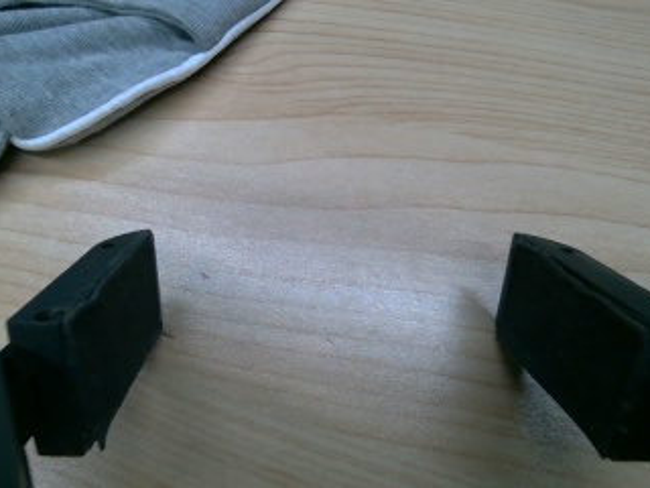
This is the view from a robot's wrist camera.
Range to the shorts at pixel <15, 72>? approx. 110 millimeters
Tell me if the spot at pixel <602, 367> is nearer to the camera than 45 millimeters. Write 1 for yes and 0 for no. 0
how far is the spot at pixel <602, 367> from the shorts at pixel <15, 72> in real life approx. 144 millimeters
